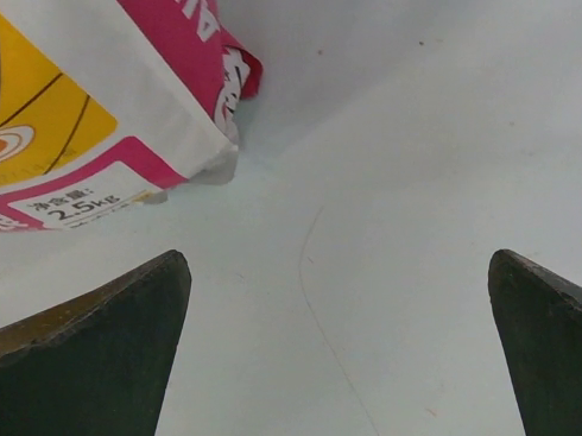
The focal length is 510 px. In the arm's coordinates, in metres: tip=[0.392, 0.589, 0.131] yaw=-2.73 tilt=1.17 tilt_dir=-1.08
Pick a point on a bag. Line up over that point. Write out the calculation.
Bag: pixel (45, 74)
Spot straight below the gripper: (381, 297)
Offset right in the image: about -0.094 m
Offset up in the image: about 0.064 m
Image right, in the arm's axes = (cos(yaw), sin(yaw)) = (cos(-2.73), sin(-2.73)) = (-0.916, -0.400)
Image up, in the arm's axes = (-sin(yaw), cos(yaw)) = (0.400, -0.916)
Move = offset right * image right + offset up * image up = -0.094 * (-0.916, -0.400) + 0.064 * (0.400, -0.916) = (0.112, -0.021) m
Goal = tip + move = (0.392, 0.589) + (0.112, -0.021) = (0.504, 0.568) m
Length of the move = sqrt(0.112^2 + (-0.021)^2) = 0.114 m
Already lined up (within 0.02 m)? 0.114 >= 0.02, so no
